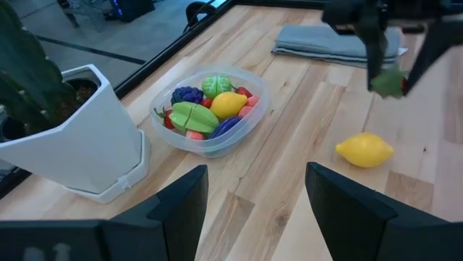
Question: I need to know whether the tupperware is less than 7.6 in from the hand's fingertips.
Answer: no

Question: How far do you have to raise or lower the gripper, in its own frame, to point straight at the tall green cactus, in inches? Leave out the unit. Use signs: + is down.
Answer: -1.3

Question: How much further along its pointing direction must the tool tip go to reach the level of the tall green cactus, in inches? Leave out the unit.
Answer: 5.4

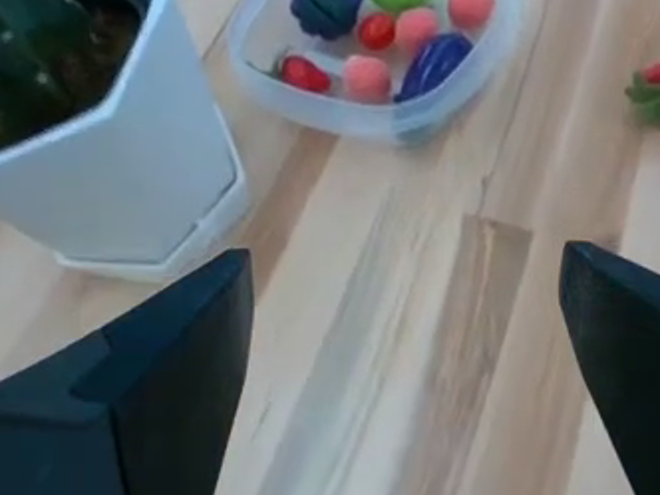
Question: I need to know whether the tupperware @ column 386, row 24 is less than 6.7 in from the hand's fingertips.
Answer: no

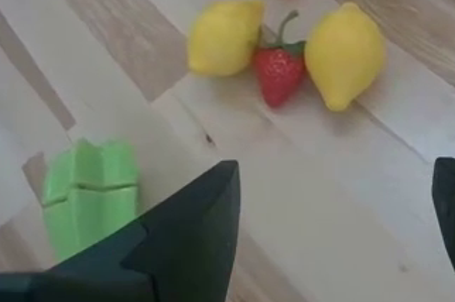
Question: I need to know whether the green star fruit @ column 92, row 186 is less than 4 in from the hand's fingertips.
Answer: no

